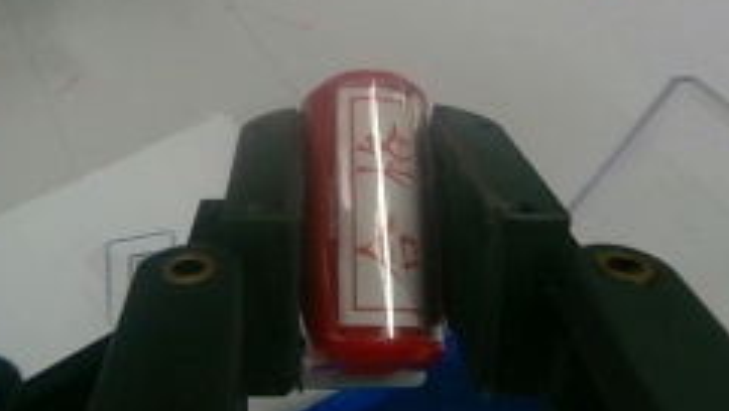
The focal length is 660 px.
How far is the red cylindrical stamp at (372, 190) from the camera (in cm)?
9.1
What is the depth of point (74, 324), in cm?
21.2
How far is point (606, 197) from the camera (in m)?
0.235
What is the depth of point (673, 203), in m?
0.231
